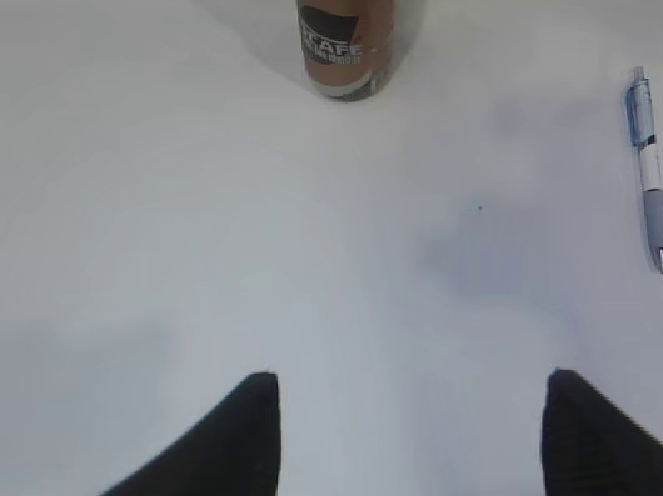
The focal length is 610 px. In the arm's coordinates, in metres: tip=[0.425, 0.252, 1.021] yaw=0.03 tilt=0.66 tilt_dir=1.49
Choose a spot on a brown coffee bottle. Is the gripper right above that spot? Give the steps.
Brown coffee bottle: pixel (345, 10)
Where the gripper would land: (369, 429)
Gap right in the image ≈ -0.021 m
Gap up in the image ≈ 0.214 m
Image right, in the arm's axes = (cos(yaw), sin(yaw)) = (cos(0.03), sin(0.03)) = (1.000, 0.030)
Image up, in the arm's axes = (-sin(yaw), cos(yaw)) = (-0.030, 1.000)
Move = gap right × image right + gap up × image up = -0.021 × (1.000, 0.030) + 0.214 × (-0.030, 1.000) = (-0.027, 0.213) m
New position = tip + move = (0.425, 0.252) + (-0.027, 0.213) = (0.398, 0.465) m
Distance to move = √((-0.027)² + 0.213²) = 0.215 m
Lined up (within 0.02 m)? 0.215 ≥ 0.02, so no
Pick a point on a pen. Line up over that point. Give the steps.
Pen: pixel (641, 104)
Where the gripper would land: (369, 429)
Gap right in the image ≈ 0.180 m
Gap up in the image ≈ 0.216 m
Image right, in the arm's axes = (cos(yaw), sin(yaw)) = (cos(0.03), sin(0.03)) = (1.000, 0.030)
Image up, in the arm's axes = (-sin(yaw), cos(yaw)) = (-0.030, 1.000)
Move = gap right × image right + gap up × image up = 0.180 × (1.000, 0.030) + 0.216 × (-0.030, 1.000) = (0.174, 0.221) m
New position = tip + move = (0.425, 0.252) + (0.174, 0.221) = (0.599, 0.473) m
Distance to move = √(0.174² + 0.221²) = 0.281 m
Already lined up (within 0.02 m)? 0.281 ≥ 0.02, so no
